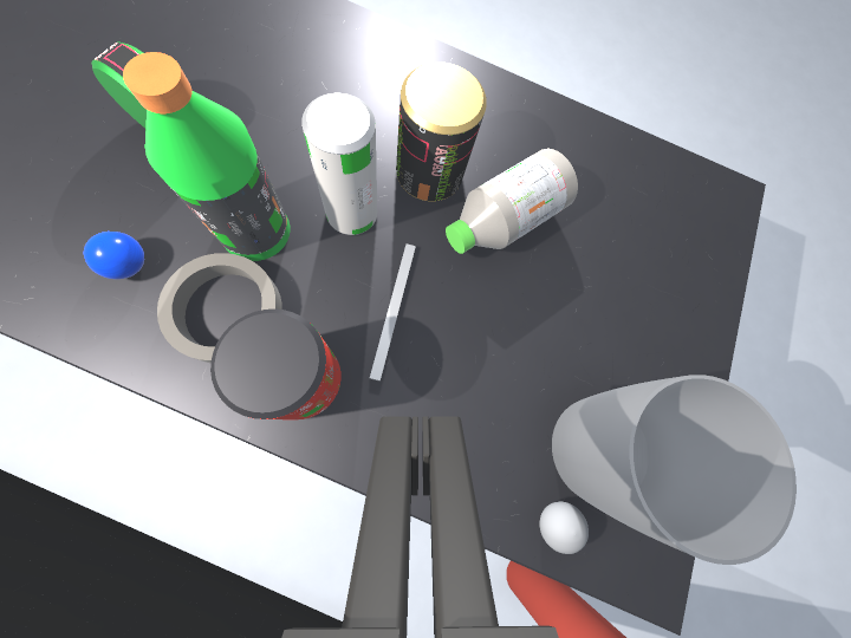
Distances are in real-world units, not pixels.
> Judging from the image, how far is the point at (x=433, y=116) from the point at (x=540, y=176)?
~119 millimetres
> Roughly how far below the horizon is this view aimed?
~74°
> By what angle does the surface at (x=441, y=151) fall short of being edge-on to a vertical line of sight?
~0°
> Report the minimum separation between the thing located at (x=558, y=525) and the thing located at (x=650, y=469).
~10 millimetres
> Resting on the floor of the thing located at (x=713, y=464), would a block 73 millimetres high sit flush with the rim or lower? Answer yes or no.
yes
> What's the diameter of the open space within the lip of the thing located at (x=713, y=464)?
~108 millimetres
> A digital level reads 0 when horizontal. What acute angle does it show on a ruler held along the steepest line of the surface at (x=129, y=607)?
~90°
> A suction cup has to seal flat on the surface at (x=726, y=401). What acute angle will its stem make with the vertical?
~89°
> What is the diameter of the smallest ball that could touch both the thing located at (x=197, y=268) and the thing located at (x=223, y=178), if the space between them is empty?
~4 millimetres
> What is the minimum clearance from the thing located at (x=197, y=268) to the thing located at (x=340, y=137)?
~81 millimetres
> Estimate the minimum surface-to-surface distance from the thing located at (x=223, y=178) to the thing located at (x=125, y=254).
~63 millimetres
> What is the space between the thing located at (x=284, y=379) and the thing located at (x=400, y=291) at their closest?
~26 millimetres
